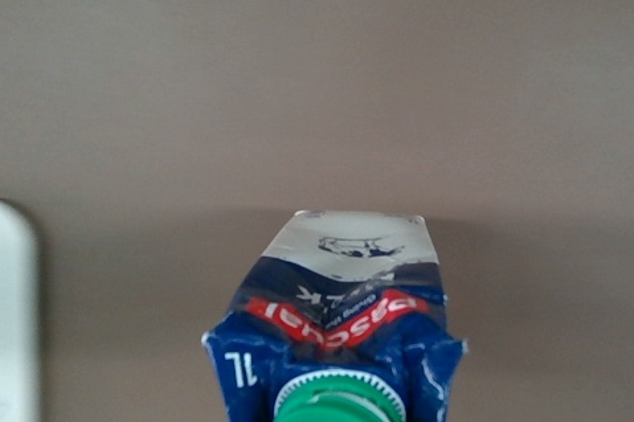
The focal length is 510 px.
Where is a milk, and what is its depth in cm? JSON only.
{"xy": [342, 360], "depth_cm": 13.8}
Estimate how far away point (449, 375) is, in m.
0.137
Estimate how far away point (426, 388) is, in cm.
13.7
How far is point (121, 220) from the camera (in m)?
0.373
